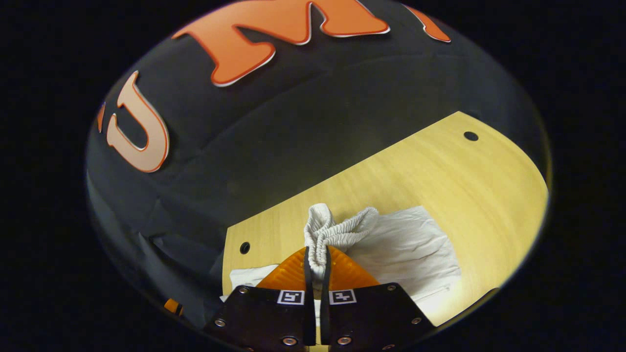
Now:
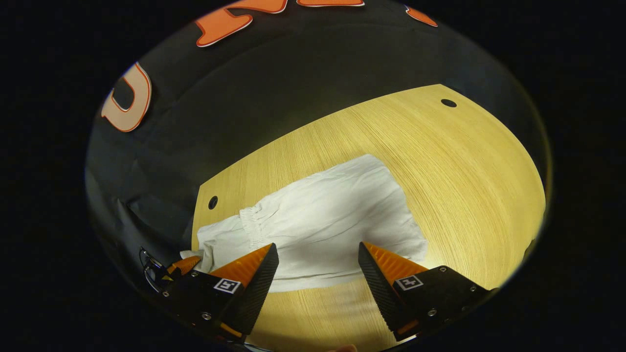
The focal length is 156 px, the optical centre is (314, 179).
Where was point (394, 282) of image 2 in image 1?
on the gripper
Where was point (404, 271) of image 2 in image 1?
on the gripper
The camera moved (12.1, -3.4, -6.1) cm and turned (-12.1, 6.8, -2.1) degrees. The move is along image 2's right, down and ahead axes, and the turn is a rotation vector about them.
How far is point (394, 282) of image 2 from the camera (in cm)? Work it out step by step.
Match in image 1: it moves with the camera, so can't triangulate
Depth ≈ 6.8 cm
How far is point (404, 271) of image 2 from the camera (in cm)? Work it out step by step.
Match in image 1: it moves with the camera, so can't triangulate
Depth ≈ 8.1 cm
